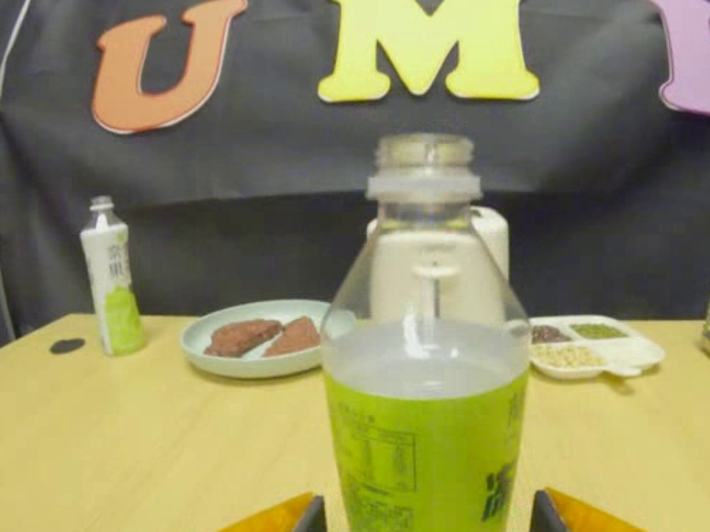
[INFO] sensor-to-bottle at (425, 426) distance: 4.2 inches
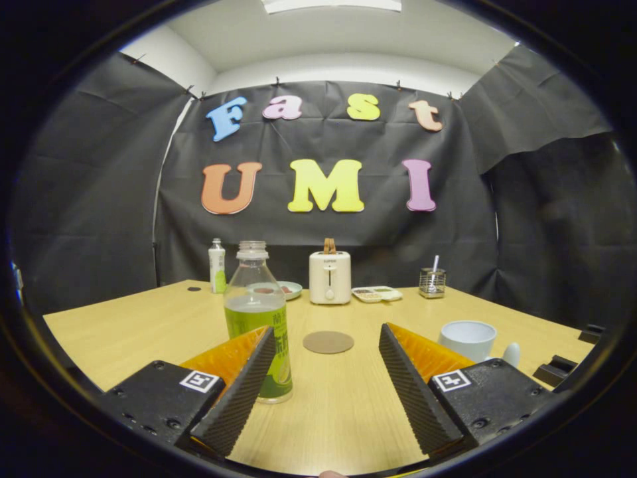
[INFO] sensor-to-small white-and-green bottle at (218, 266) distance: 26.9 inches
